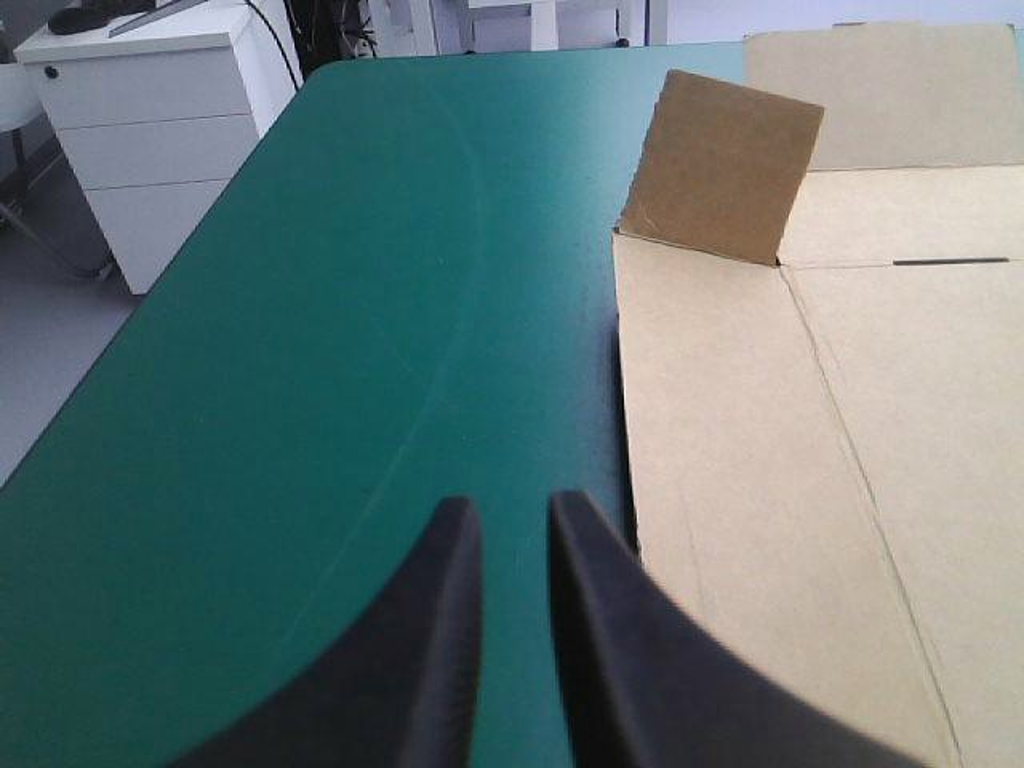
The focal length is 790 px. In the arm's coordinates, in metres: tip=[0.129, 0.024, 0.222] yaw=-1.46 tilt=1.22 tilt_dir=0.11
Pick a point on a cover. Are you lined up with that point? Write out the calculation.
Cover: at (725, 168)
Spot straight below the gripper: below the image
Gap right in the image ≈ 0.119 m
Gap up in the image ≈ 0.306 m
Image right, in the arm's axes = (cos(yaw), sin(yaw)) = (cos(-1.46), sin(-1.46)) = (0.111, -0.994)
Image up, in the arm's axes = (-sin(yaw), cos(yaw)) = (0.994, 0.111)
Move = gap right × image right + gap up × image up = 0.119 × (0.111, -0.994) + 0.306 × (0.994, 0.111) = (0.317, -0.084) m
New position = tip + move = (0.129, 0.024) + (0.317, -0.084) = (0.446, -0.060) m
Distance to move = √(0.317² + (-0.084)²) = 0.328 m
Lined up (within 0.02 m)? 0.328 ≥ 0.02, so no
